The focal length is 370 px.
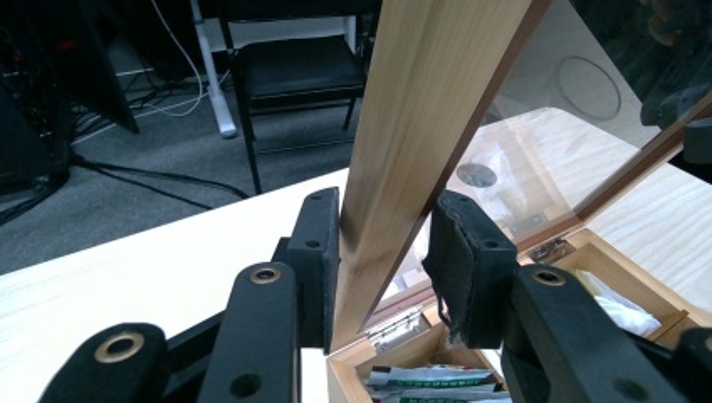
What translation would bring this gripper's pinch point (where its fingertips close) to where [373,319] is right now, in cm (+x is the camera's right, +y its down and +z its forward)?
(0.1, 6.3, 10.4)

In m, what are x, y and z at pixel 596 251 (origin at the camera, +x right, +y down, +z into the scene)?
(0.182, 0.037, 0.274)

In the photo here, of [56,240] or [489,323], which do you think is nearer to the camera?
[489,323]

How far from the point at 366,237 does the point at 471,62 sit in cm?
5.1

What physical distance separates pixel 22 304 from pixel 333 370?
0.963 feet

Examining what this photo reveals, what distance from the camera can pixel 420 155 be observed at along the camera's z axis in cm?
7.7

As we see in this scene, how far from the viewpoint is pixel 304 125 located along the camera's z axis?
1.709 metres

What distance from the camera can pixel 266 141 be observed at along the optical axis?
1.603m

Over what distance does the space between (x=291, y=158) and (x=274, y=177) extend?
13.2cm

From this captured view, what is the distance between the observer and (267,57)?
1.240m

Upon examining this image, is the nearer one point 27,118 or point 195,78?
point 27,118

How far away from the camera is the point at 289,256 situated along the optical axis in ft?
0.253

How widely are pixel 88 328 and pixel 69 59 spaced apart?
158.7 centimetres

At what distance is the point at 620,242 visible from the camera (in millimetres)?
373

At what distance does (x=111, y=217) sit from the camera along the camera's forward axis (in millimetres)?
1256

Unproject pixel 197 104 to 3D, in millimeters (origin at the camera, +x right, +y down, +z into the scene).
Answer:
(-806, -491, 1844)

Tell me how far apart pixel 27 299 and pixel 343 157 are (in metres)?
1.287

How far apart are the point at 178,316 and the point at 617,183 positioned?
0.353 m

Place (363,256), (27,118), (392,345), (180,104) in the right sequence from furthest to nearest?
(180,104)
(27,118)
(392,345)
(363,256)

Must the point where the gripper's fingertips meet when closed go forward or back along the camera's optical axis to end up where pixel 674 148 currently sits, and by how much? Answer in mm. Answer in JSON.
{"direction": "forward", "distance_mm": 100}

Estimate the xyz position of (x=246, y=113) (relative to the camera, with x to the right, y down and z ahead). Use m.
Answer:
(-0.342, -0.275, 1.133)

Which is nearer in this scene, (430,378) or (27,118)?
(430,378)

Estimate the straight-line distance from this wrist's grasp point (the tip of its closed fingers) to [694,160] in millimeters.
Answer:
189

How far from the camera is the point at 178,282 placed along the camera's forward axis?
0.330 m

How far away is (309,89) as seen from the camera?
112.5 centimetres

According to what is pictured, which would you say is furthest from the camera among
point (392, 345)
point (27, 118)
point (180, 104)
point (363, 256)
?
point (180, 104)

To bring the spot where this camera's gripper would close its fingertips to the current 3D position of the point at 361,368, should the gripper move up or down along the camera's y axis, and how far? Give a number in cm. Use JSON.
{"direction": "down", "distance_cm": 8.8}
